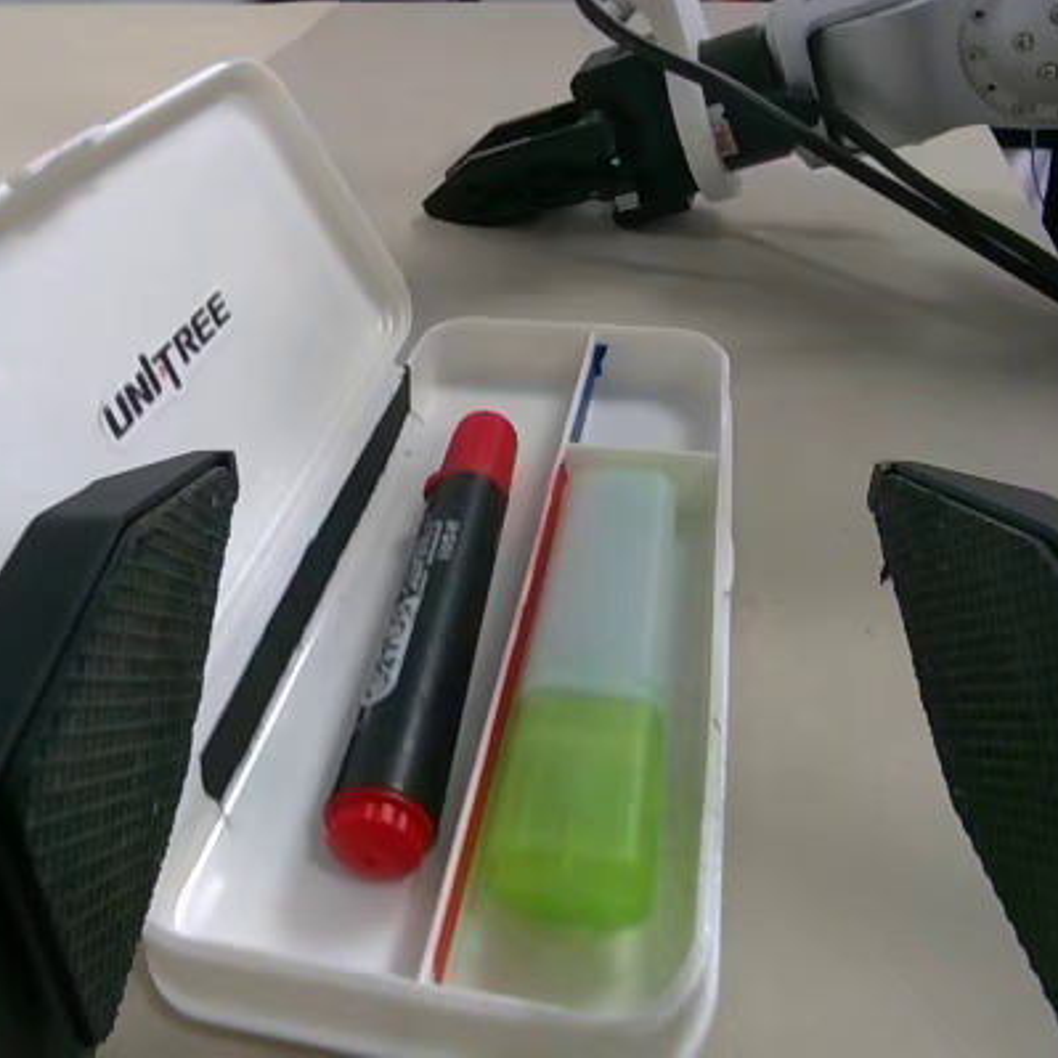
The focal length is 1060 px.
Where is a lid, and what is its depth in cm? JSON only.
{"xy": [38, 393], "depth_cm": 17.7}
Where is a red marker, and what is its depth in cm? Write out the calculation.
Pixel: (428, 637)
Endpoints: (385, 635), (473, 654)
Size in pixels = √((473 - 385)² + (654 - 635)²) = 90 px
True size ≈ 1.8 cm
Distance from the camera = focal length × true size / size in pixels = 1060 × 1.8 / 90 = 21.2 cm
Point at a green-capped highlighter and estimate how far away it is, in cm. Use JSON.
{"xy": [589, 741], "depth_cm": 18.6}
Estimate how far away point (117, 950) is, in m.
0.072
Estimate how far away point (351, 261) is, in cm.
28.5
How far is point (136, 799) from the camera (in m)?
0.074
